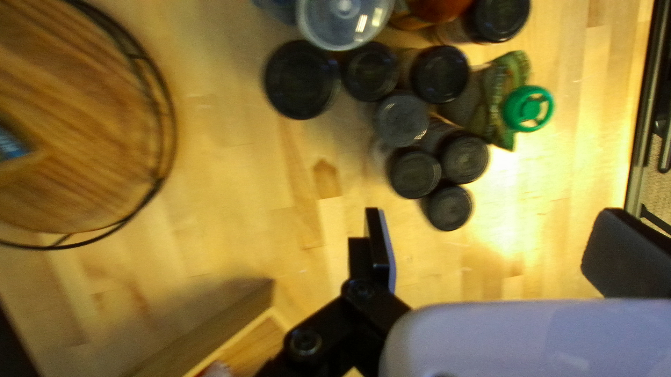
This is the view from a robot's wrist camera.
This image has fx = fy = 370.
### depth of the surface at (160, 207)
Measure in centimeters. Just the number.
41.0

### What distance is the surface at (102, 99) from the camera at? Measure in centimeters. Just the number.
34.3

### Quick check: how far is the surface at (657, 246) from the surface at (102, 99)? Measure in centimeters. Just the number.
40.6

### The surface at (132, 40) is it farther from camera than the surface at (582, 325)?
Yes.

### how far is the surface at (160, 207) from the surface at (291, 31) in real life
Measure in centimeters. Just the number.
23.7

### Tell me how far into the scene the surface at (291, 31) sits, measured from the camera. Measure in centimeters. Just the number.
36.2

